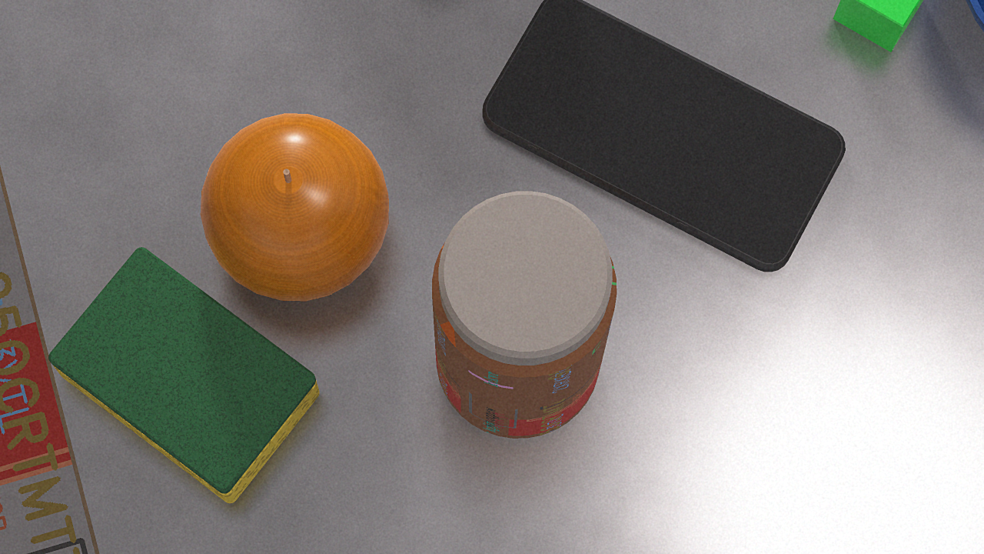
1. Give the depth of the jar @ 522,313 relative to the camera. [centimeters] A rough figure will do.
Approx. 79 cm.
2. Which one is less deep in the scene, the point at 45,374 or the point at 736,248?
The point at 736,248.
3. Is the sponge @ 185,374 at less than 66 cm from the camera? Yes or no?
No.
